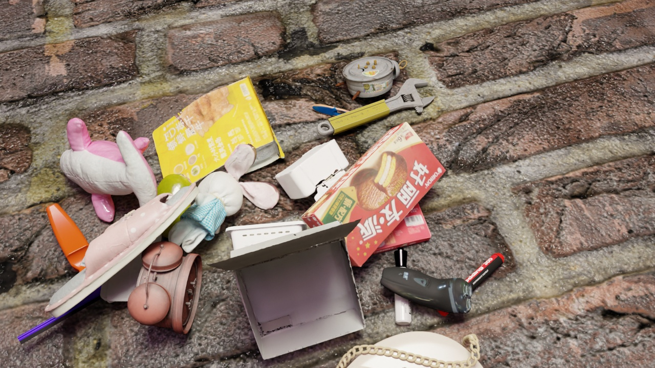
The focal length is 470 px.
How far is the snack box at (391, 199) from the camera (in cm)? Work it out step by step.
Opposite edges: (436, 157), (346, 247)
Physical size ≈ 20.9 cm
Size in pixels = √((436 − 346)² + (247 − 157)²) = 127 px
Distance = focal length × physical size ÷ size in pixels = 470 × 20.9 ÷ 127 = 77.3 cm
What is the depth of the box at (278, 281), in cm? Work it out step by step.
Opposite edges: (209, 265), (350, 263)
Physical size ≈ 17.7 cm
Size in pixels = √((350 − 209)² + (265 − 263)²) = 141 px
Distance = focal length × physical size ÷ size in pixels = 470 × 17.7 ÷ 141 = 59.0 cm
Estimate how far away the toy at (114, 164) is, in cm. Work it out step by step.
Opposite edges: (68, 121), (156, 194)
Physical size ≈ 19.6 cm
Size in pixels = √((156 − 68)² + (194 − 121)²) = 114 px
Distance = focal length × physical size ÷ size in pixels = 470 × 19.6 ÷ 114 = 80.8 cm
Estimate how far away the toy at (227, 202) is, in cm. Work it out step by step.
Opposite edges: (168, 239), (270, 184)
Physical size ≈ 19.6 cm
Size in pixels = √((270 − 168)² + (239 − 184)²) = 116 px
Distance = focal length × physical size ÷ size in pixels = 470 × 19.6 ÷ 116 = 79.4 cm
